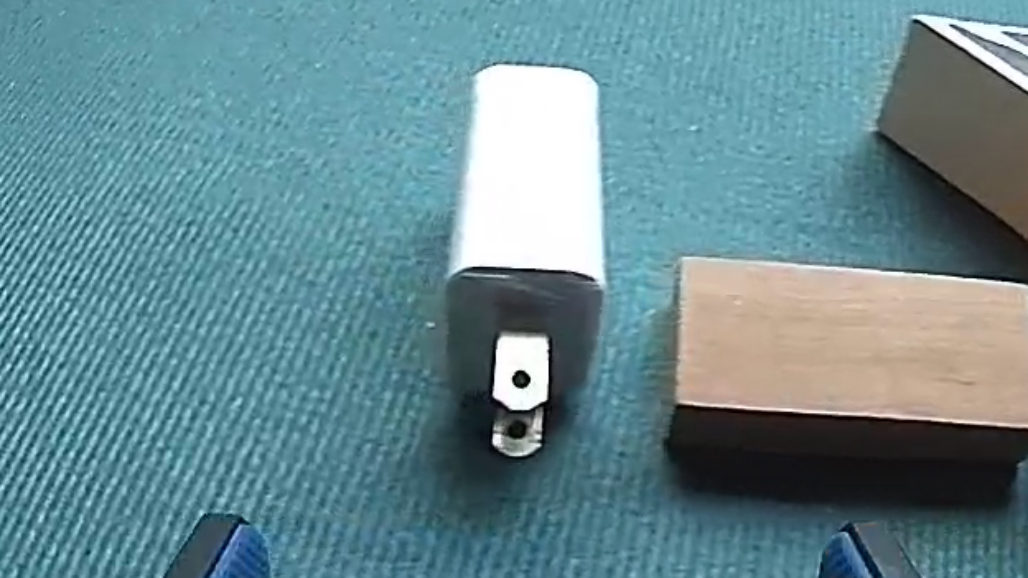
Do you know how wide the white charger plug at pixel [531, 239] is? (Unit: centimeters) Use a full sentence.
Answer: The white charger plug at pixel [531, 239] has a width of 2.1 centimeters.
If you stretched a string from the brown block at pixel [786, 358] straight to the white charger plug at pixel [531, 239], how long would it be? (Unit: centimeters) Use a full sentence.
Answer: From the brown block at pixel [786, 358] to the white charger plug at pixel [531, 239] it is 4.2 centimeters.
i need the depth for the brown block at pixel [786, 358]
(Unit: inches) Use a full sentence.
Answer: The distance between the lens and the brown block at pixel [786, 358] is 5.8 inches.
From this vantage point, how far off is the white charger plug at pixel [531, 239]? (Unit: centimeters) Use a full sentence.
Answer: In camera coordinates, the white charger plug at pixel [531, 239] has a depth of 13.8 centimeters.
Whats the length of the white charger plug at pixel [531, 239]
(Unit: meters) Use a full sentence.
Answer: The actual length of the white charger plug at pixel [531, 239] is close to 0.061 meters.
